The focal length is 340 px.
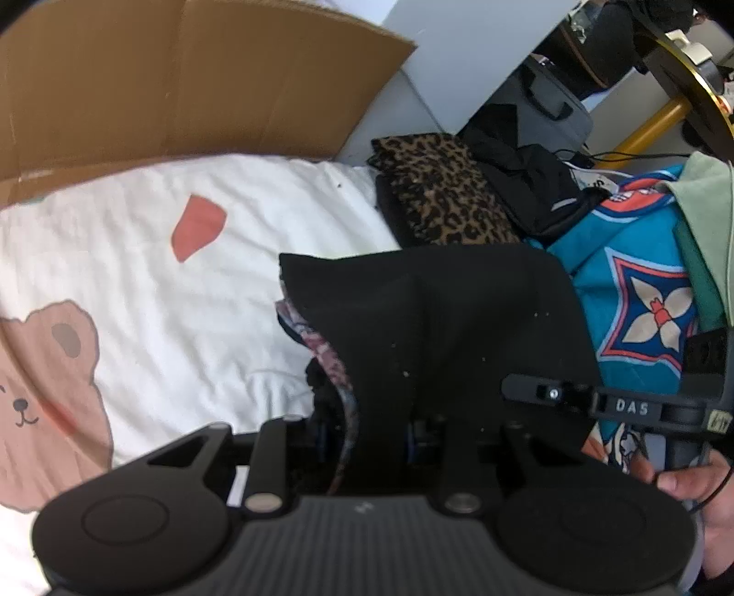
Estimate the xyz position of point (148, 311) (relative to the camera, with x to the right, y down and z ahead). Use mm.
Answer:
(-167, -7, 221)

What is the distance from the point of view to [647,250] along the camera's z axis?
30.9 centimetres

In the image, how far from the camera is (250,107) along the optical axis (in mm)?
253

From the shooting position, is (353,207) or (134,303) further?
(353,207)

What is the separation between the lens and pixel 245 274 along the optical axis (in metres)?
0.275

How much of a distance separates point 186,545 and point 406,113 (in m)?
0.431

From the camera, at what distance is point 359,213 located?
356mm

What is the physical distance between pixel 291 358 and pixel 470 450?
0.684ft

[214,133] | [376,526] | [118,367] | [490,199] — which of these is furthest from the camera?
[490,199]

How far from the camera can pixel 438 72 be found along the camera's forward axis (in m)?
0.318

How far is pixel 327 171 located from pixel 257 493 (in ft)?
1.212

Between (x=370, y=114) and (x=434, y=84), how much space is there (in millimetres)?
93

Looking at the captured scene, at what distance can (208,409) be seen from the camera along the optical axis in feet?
0.723

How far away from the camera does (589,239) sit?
36.8cm

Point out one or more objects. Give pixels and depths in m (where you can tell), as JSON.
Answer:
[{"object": "folded leopard-print garment", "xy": [445, 193], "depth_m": 0.339}, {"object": "black knit garment", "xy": [450, 330]}]

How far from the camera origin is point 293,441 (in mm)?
93

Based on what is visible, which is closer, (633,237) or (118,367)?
(118,367)

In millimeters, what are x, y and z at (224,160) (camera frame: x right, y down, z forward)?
(-145, -164, 297)
